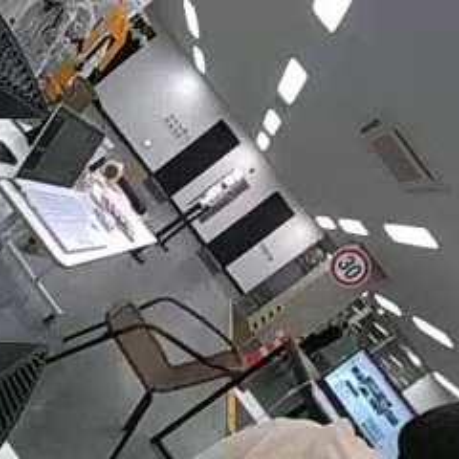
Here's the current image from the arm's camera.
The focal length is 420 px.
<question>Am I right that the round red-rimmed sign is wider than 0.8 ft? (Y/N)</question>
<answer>Y.</answer>
